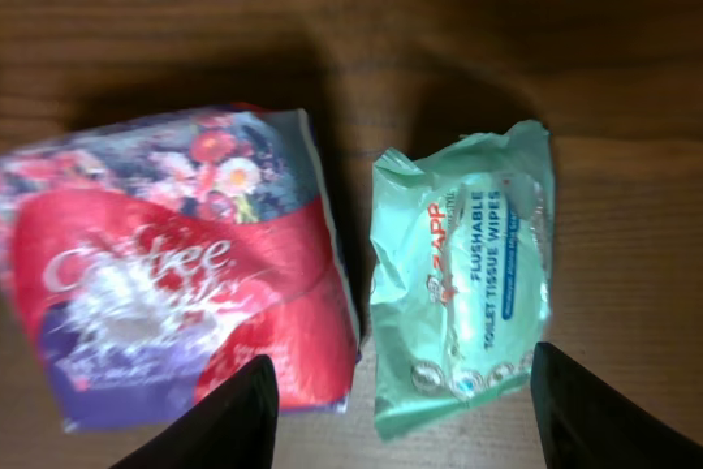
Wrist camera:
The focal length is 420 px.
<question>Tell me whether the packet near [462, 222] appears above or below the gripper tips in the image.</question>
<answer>above</answer>
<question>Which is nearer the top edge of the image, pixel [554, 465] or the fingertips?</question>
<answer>the fingertips</answer>
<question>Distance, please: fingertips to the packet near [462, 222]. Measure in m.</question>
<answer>0.068 m</answer>
